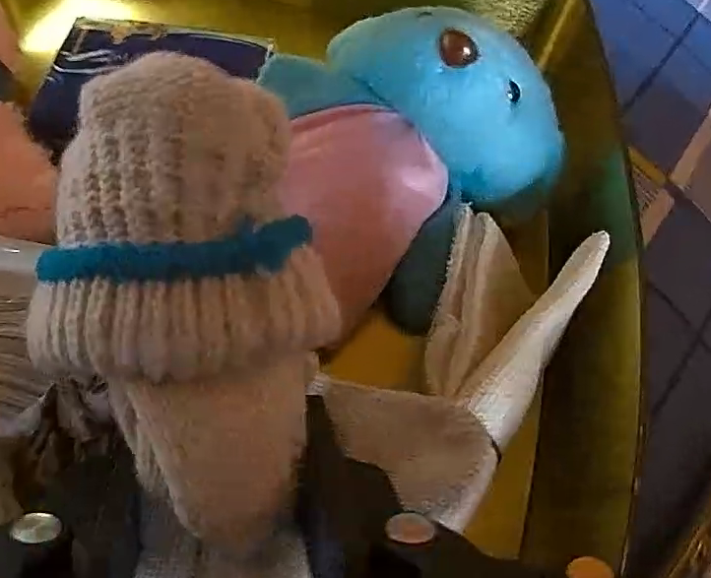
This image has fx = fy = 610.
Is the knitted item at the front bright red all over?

No, it is a pale beige colour.

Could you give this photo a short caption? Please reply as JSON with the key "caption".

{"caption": "A knitted item held above a yellow bin with a plush toy inside"}

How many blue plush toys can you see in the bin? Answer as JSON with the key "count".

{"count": 1}

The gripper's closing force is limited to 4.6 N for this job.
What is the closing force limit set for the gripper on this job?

The closing force is limited to 4.6 N.

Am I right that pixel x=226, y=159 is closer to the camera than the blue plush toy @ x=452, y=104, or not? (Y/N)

Y

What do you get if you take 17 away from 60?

Taking 17 away from 60 leaves 43.

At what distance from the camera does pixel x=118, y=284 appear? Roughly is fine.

82 millimetres

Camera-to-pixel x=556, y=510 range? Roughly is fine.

150 millimetres

